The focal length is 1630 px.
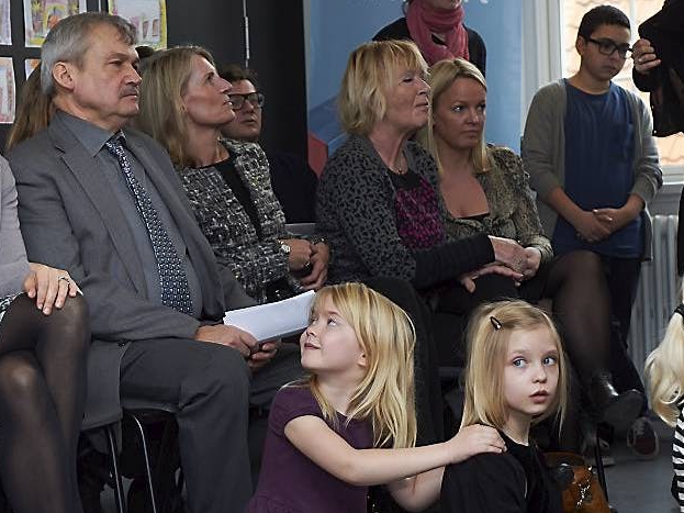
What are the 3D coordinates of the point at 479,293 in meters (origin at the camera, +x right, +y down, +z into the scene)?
(0.37, 0.10, 4.43)

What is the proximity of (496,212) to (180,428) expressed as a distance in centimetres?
174

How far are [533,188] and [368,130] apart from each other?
1619 millimetres

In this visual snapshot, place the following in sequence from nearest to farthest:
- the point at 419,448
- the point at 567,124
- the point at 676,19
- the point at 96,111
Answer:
the point at 419,448
the point at 96,111
the point at 676,19
the point at 567,124

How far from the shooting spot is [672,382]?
269 centimetres

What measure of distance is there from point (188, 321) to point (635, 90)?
11.9 feet

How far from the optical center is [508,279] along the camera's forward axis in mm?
4506

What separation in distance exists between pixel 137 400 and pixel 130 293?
0.85 ft

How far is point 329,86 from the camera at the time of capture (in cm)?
646

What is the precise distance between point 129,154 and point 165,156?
0.12m

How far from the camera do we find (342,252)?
14.4 feet

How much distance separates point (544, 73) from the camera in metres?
7.25

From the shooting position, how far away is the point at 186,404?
11.2 ft

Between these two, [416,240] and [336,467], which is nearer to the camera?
[336,467]

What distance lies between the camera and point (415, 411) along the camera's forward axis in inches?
128

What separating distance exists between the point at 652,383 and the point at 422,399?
102 centimetres

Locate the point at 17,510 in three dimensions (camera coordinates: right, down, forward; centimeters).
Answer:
(-62, 48, 306)

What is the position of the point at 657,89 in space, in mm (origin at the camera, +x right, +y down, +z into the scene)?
(887, -471, 4670)

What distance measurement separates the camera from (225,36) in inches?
267

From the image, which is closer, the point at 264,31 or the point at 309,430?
the point at 309,430

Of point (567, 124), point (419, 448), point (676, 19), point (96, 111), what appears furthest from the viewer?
point (567, 124)

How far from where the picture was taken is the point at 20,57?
241 inches

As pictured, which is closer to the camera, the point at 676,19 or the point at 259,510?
the point at 259,510
